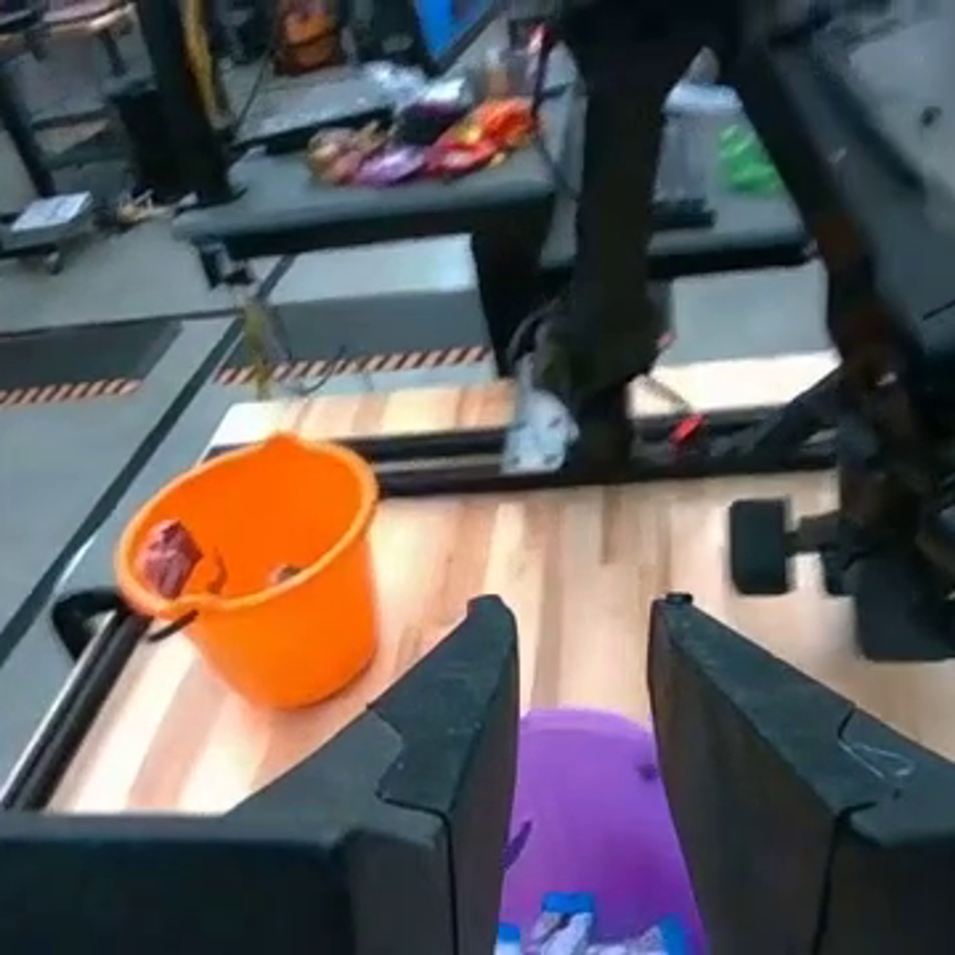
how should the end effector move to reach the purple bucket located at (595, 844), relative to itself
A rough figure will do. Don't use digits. right three centimetres, down twenty-six centimetres, forward twenty-five centimetres
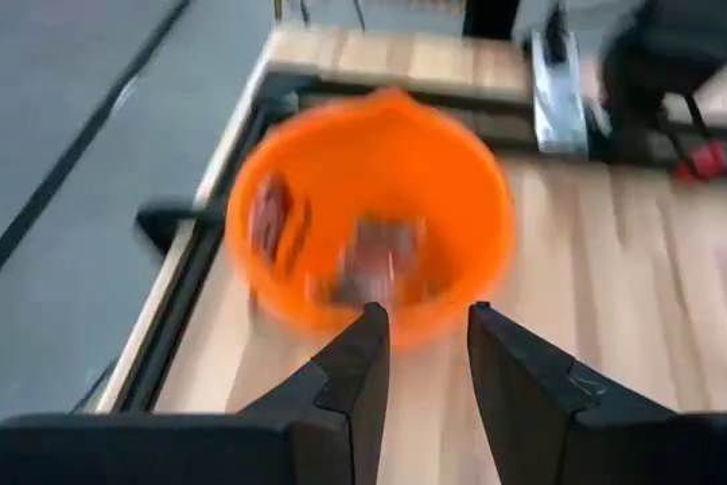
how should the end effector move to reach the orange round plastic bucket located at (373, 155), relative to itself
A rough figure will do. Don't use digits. left two centimetres, up one centimetre, forward twenty-three centimetres
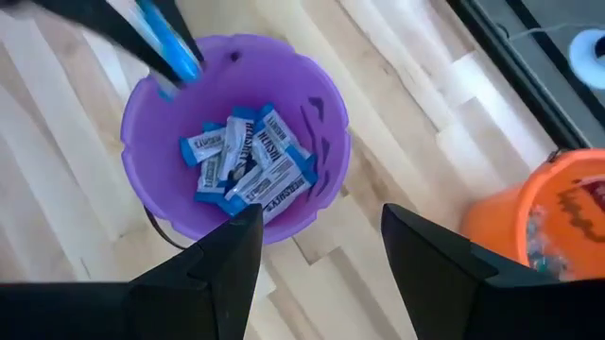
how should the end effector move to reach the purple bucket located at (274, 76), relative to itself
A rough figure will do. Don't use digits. left four centimetres, up three centimetres, forward twenty-one centimetres
